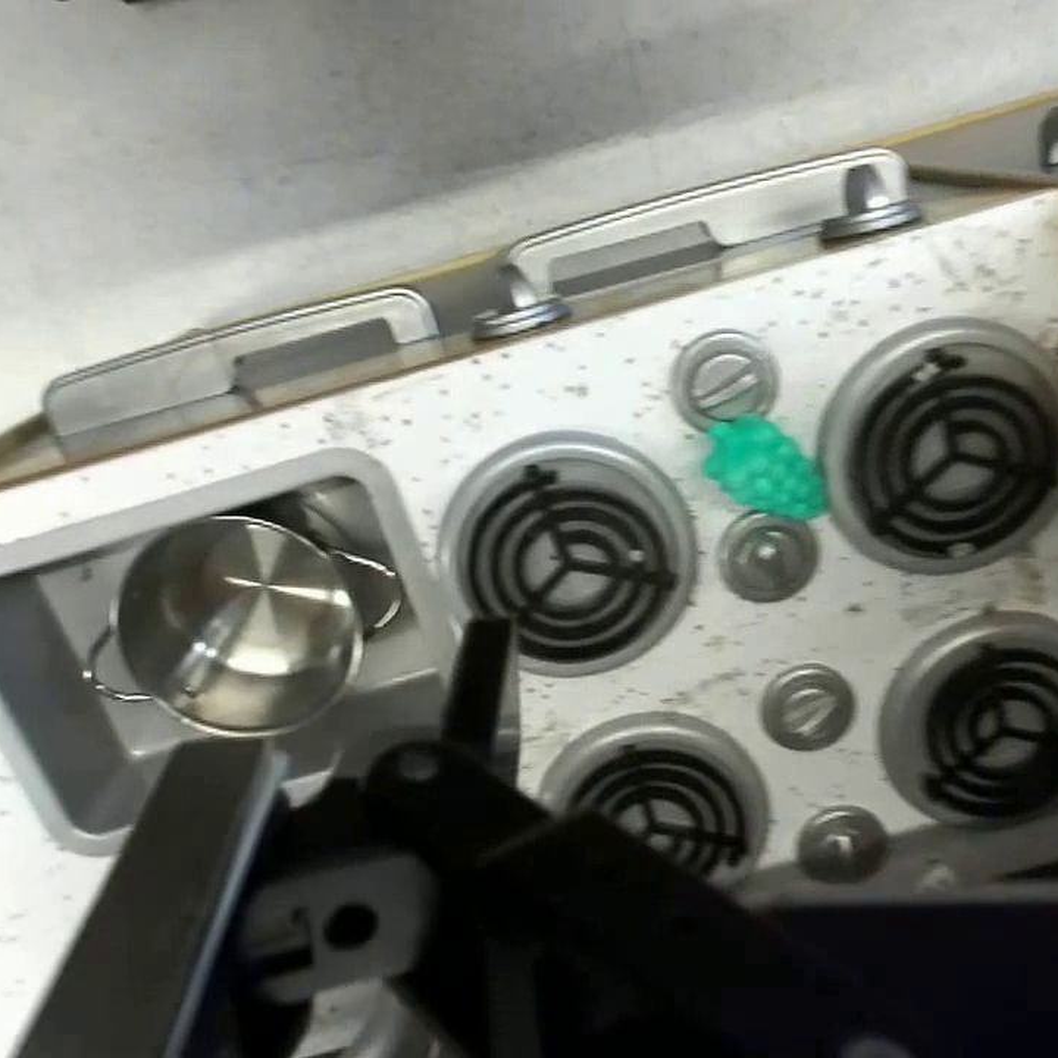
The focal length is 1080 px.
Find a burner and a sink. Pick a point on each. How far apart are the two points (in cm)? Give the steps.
Burner: at (958, 459), depth ≈ 52.9 cm
Sink: at (22, 691), depth ≈ 56.7 cm
Difference in the image plane ≈ 49.5 cm
Depth difference = 56.7 - 52.9 = 3.8 cm
Distance = √(difference in the image plane² + depth difference²) = √(49.5² + 3.8²) = 49.6 cm
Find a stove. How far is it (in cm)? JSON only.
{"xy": [717, 647], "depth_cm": 57.7}
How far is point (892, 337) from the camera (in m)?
0.529
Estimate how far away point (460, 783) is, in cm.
11.1
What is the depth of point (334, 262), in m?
1.030
